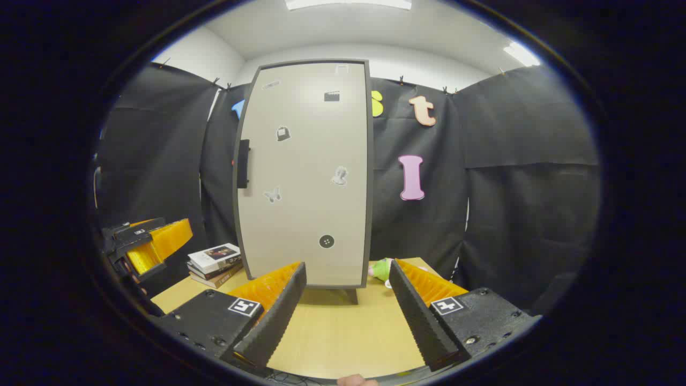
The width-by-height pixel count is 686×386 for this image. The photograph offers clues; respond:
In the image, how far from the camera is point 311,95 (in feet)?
1.304

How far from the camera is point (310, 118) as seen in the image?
1.326ft

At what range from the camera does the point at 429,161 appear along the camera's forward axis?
40.89 inches

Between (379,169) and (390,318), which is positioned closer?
(390,318)

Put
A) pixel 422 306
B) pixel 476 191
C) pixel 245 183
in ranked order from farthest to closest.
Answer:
pixel 476 191
pixel 245 183
pixel 422 306

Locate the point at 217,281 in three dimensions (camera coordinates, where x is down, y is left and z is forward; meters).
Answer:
(0.388, 0.513, 0.474)

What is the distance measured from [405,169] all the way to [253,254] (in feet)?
3.258

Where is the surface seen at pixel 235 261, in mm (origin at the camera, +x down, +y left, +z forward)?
(340, 508, 629)

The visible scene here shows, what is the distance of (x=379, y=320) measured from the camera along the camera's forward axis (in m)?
0.408

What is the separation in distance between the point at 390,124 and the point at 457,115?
20.43 inches

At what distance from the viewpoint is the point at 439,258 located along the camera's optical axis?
1.110 m

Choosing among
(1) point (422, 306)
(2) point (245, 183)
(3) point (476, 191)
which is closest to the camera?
(1) point (422, 306)

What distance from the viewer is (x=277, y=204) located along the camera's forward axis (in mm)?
422

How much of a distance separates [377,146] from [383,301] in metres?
0.981

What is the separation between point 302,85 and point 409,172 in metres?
0.882

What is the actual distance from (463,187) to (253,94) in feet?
4.242

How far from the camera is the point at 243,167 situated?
0.385 metres

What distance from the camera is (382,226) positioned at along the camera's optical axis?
110.4 centimetres

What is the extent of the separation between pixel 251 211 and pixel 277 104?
34.8 centimetres

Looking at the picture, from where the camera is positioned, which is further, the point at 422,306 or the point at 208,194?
the point at 208,194

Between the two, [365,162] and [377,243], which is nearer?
[365,162]

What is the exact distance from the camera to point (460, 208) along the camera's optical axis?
1.020 metres

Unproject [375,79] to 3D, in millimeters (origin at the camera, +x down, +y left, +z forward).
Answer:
(-1015, -234, 1000)
